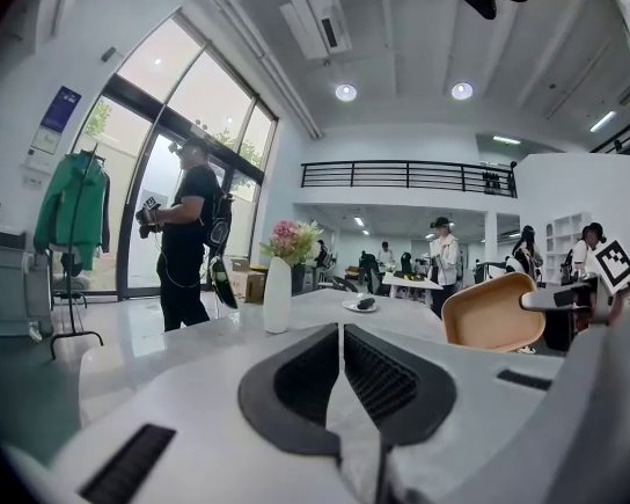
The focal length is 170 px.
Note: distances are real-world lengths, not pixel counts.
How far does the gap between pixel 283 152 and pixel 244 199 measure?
1.545 meters

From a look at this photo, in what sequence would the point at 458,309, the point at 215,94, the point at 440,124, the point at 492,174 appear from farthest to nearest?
the point at 440,124 > the point at 492,174 > the point at 215,94 > the point at 458,309

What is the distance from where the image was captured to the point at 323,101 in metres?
4.105

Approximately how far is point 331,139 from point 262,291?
4420 millimetres

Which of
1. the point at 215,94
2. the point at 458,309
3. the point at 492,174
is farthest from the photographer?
the point at 492,174

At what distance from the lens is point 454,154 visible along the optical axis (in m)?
3.202

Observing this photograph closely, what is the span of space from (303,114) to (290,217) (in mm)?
2766

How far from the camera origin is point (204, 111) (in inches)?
86.17

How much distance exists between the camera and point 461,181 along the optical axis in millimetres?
3189

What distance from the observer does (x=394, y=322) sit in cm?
55.5

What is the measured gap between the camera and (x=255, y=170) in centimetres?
349.8

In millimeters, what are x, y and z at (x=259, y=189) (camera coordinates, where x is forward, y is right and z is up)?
(3754, -1259, 1389)

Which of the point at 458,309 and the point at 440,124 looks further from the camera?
the point at 440,124

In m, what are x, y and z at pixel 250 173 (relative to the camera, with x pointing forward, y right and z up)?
(3.407, -1.381, 1.628)

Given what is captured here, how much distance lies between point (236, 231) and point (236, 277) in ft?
3.502

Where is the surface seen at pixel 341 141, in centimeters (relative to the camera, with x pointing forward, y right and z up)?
(436.4, 68.0, 312.1)

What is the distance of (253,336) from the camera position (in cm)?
40.6

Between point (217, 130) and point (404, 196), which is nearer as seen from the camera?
point (217, 130)

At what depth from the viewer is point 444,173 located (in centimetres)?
334.3

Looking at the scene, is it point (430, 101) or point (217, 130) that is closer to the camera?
point (217, 130)

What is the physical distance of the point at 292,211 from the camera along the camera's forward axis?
15.010 feet

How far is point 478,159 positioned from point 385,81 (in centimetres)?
323.3

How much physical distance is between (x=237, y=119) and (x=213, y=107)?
1.971 ft
